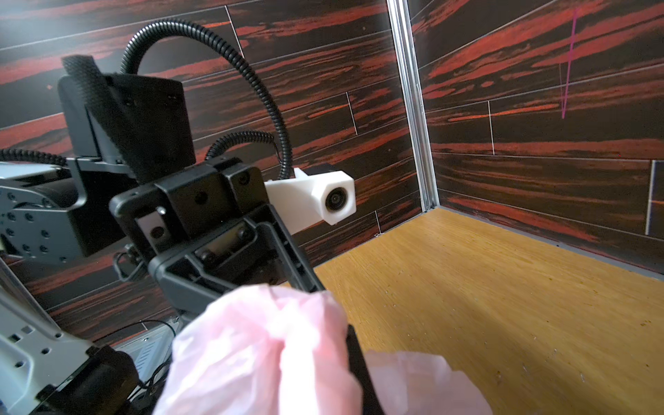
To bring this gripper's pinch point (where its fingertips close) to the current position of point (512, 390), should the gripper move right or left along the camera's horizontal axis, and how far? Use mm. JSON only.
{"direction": "right", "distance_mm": 197}

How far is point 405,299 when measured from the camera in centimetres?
43.1

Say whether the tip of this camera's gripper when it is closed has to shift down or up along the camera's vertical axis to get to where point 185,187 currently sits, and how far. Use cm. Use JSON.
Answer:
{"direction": "up", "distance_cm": 5.9}

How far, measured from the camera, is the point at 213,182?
0.125 m

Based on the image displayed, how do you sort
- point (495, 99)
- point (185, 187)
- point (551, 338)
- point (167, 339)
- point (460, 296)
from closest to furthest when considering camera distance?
point (185, 187)
point (551, 338)
point (460, 296)
point (495, 99)
point (167, 339)

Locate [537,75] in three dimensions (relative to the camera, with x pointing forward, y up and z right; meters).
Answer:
(0.391, 0.205, 0.334)

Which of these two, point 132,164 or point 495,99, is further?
point 495,99

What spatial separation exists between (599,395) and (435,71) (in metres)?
0.616

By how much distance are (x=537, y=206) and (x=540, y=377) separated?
0.328 metres

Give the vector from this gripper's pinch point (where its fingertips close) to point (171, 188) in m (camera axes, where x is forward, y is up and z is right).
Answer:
(0.017, 0.058, -0.079)

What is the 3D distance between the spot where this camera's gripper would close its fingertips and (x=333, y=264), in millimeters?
524

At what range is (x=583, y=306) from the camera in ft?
1.050

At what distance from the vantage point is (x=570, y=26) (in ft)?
1.093

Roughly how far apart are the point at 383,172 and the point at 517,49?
39.6 cm

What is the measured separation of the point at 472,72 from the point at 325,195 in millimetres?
507

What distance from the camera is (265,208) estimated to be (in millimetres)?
143

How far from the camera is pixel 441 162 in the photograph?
2.270 ft

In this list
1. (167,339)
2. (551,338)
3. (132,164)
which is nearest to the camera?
(132,164)

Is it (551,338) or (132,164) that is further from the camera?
(551,338)

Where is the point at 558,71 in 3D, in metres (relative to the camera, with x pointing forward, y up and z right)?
(0.364, 0.197, 0.344)

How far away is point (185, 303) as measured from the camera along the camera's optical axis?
10.7cm

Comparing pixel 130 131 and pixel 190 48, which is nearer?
pixel 130 131

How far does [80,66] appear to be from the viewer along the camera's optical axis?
0.383 ft

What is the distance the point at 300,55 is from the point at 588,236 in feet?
2.268

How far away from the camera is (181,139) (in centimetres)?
17.1

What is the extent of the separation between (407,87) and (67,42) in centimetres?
75.3

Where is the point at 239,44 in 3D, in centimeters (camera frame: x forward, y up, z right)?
(53.1, 34.5, -22.9)
